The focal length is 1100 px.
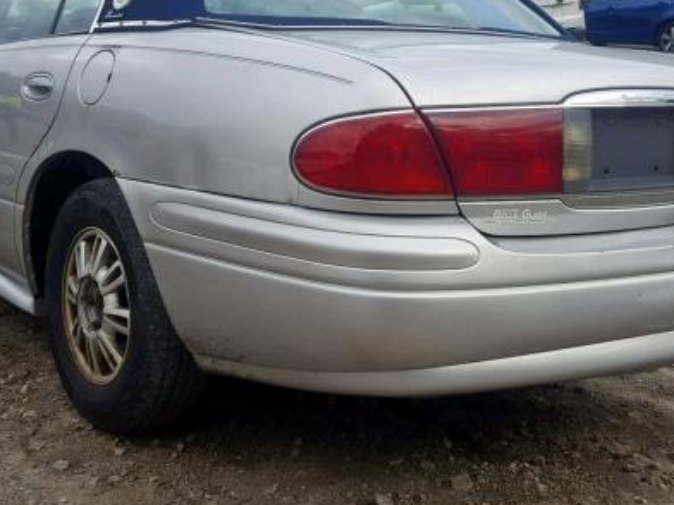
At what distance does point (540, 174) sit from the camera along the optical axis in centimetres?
247

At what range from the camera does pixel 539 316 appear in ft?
7.98

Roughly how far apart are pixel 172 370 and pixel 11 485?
1.66 ft

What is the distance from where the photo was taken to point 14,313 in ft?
13.9

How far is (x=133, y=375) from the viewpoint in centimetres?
285

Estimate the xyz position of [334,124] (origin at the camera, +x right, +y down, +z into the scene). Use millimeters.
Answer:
(-6, -277, 2370)

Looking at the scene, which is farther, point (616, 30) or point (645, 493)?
point (616, 30)

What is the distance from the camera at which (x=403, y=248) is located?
233 cm

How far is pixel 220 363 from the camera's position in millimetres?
2630

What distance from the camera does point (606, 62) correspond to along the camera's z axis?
2.74m

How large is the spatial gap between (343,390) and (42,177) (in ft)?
4.13

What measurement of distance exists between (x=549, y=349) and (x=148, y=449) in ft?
3.79

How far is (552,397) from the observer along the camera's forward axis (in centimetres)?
350

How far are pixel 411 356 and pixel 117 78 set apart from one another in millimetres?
1127

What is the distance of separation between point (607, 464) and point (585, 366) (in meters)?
0.60

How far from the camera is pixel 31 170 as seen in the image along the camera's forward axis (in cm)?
320

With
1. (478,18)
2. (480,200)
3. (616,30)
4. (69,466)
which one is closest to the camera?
(480,200)

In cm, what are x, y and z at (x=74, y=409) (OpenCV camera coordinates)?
(-78, 47, 326)

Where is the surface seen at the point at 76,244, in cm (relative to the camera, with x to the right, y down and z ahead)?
(-74, -2, 308)

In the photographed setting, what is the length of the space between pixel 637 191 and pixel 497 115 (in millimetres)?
444

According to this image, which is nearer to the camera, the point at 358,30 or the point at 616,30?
the point at 358,30

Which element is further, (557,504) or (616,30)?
(616,30)

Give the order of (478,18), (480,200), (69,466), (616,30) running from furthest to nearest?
1. (616,30)
2. (478,18)
3. (69,466)
4. (480,200)
